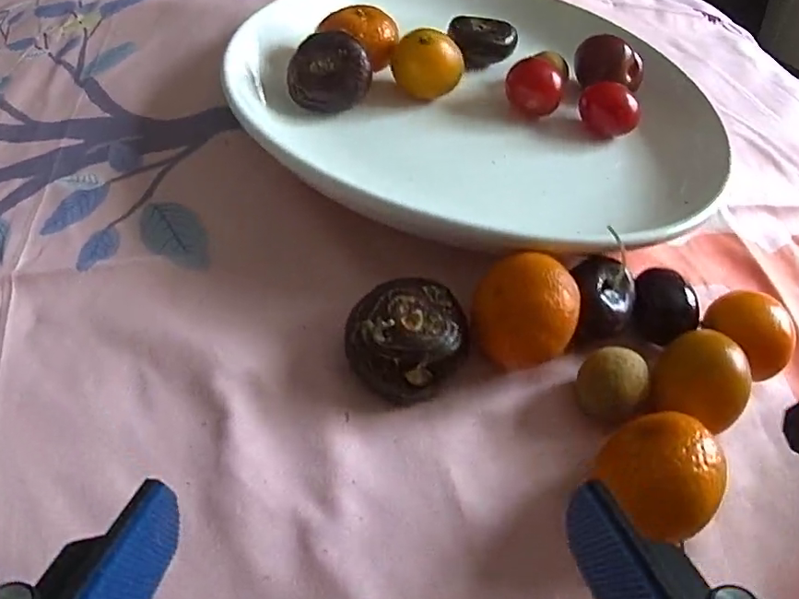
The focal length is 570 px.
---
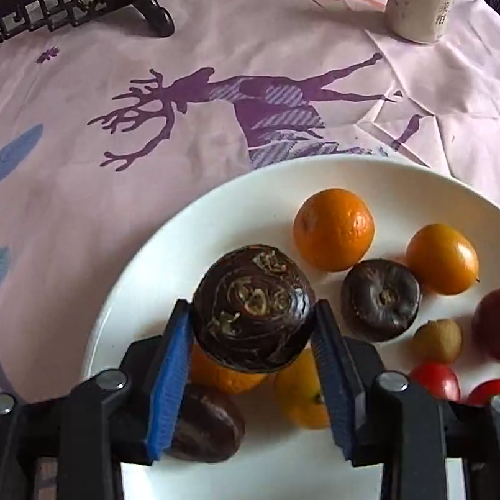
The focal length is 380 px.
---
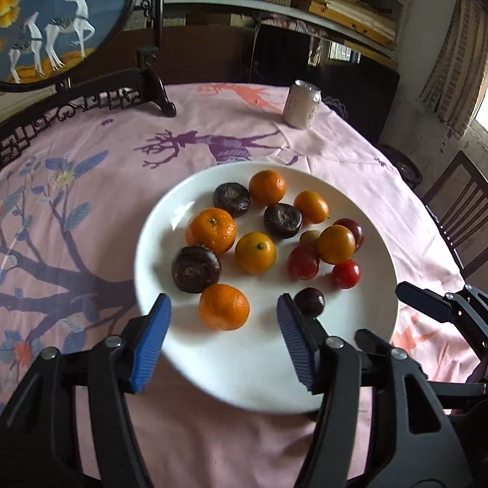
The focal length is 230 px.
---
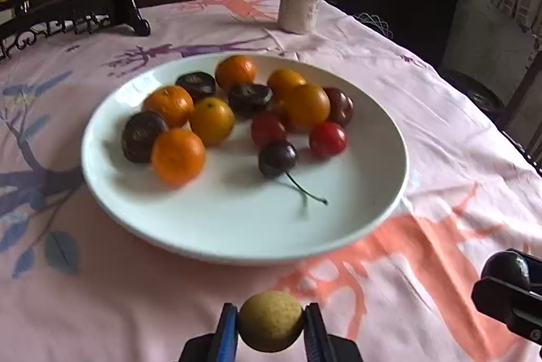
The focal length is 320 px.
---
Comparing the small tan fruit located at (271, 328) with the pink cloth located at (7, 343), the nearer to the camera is the small tan fruit.
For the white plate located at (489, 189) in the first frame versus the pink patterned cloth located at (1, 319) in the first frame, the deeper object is the white plate.
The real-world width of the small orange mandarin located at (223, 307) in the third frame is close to 4 centimetres.
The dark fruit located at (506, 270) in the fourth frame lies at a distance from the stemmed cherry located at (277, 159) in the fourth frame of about 16 centimetres.
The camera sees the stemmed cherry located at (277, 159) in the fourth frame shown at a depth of 22 centimetres.
